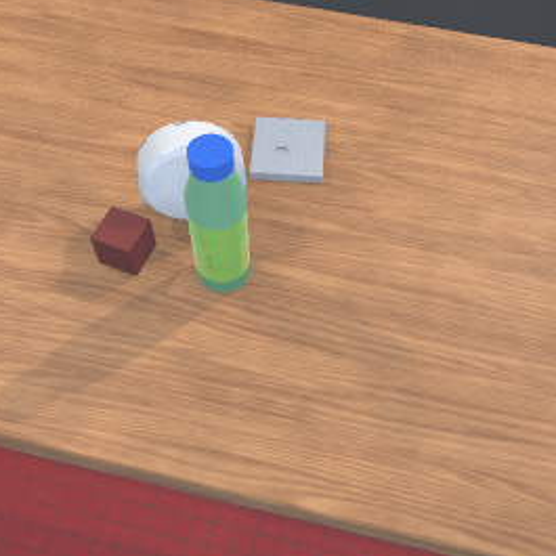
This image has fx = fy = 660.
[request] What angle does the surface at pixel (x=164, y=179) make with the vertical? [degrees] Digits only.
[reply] 0
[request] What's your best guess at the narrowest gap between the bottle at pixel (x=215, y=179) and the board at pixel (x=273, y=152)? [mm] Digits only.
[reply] 79
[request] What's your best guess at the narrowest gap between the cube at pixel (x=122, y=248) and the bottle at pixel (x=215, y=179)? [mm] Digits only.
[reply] 41
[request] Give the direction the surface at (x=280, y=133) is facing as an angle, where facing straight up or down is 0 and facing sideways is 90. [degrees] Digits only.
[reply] 0
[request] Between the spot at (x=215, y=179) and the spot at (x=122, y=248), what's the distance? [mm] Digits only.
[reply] 121
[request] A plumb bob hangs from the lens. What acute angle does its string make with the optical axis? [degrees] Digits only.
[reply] 33
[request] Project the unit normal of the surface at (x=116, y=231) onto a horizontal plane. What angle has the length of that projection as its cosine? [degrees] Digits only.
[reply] 90
